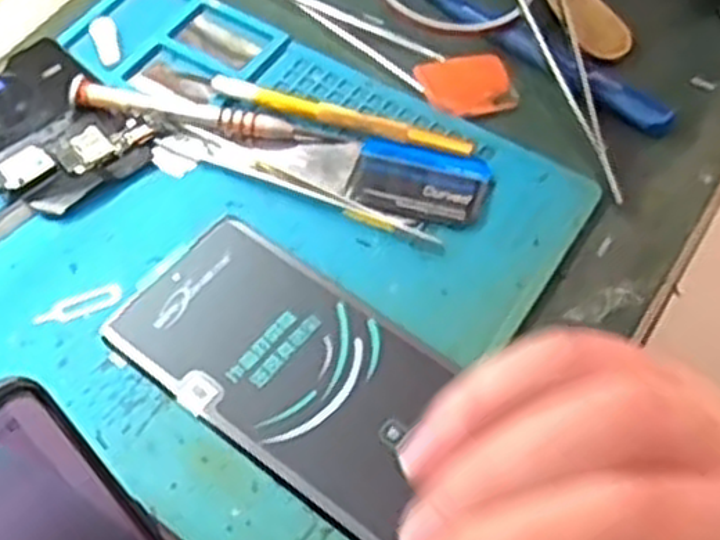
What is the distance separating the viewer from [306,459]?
1.097 ft

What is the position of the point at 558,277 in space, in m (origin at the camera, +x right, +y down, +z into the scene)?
(0.078, 0.003, 0.386)

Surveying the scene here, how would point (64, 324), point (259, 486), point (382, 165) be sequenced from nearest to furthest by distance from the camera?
1. point (259, 486)
2. point (64, 324)
3. point (382, 165)

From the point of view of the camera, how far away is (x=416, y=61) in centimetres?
44.0

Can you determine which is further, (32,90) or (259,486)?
(32,90)

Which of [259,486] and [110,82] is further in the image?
[110,82]

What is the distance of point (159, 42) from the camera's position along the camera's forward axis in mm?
446

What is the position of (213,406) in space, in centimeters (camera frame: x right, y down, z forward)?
(-5.2, 4.8, 34.6)

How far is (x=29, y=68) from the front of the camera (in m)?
0.430

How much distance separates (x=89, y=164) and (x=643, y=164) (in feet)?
0.754

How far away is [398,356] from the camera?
1.168 feet

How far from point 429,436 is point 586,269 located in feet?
0.638

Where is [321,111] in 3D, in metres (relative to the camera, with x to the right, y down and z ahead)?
(-0.016, -0.068, 0.418)

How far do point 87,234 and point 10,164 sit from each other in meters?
0.046

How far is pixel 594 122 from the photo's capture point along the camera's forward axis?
16.12 inches

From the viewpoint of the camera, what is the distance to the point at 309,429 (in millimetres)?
340

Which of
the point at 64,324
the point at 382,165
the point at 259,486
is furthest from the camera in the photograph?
the point at 382,165

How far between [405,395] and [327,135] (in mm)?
126

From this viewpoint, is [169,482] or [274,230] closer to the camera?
[169,482]

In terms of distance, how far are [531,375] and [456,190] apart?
0.205 meters

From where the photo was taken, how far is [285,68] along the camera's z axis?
1.451 ft

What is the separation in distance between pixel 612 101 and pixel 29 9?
27.4 cm

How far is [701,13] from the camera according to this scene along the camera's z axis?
46.3 centimetres
